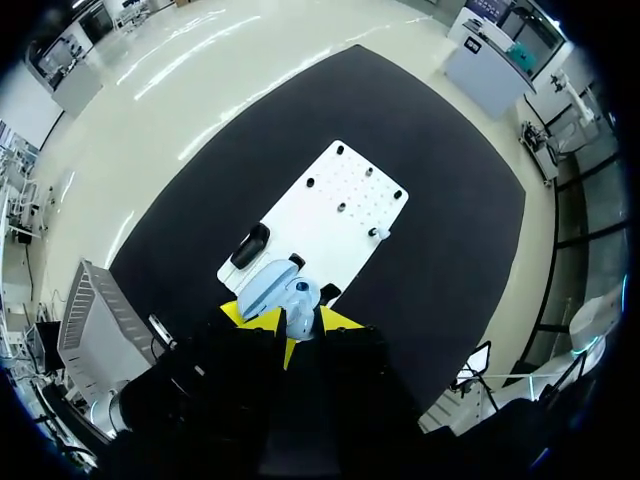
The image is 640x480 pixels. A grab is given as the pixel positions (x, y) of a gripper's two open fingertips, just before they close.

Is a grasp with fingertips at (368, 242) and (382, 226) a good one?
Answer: Yes

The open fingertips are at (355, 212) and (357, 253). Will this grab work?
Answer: No

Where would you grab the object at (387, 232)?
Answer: [[374, 215], [378, 255]]

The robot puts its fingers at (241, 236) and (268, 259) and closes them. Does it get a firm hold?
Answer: Yes

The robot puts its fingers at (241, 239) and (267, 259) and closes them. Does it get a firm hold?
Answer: Yes

